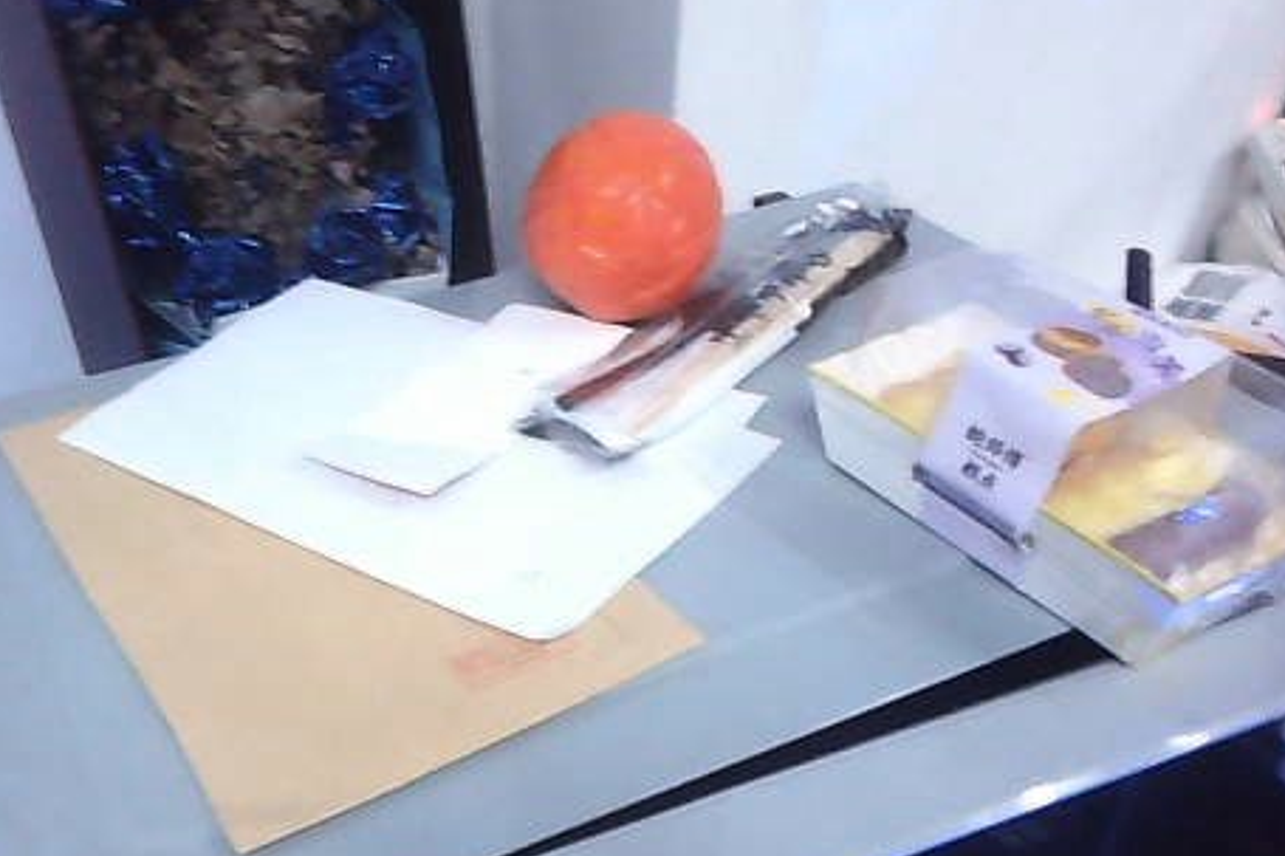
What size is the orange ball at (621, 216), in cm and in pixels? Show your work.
True size ≈ 7.5 cm
Edges: (621, 111), (621, 317)
Size in the image = 317 − 111 = 206 px
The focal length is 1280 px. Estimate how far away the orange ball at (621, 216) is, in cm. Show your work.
Distance from the camera = focal length × true size / size in the image = 1280 × 7.5 / 206 = 46.6 cm
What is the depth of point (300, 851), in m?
0.314
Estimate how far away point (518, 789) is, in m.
0.327
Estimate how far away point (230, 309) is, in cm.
66.0
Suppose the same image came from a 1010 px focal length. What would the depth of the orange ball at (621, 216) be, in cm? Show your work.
Distance from the camera = focal length × true size / size in the image = 1010 × 7.5 / 206 = 36.8 cm
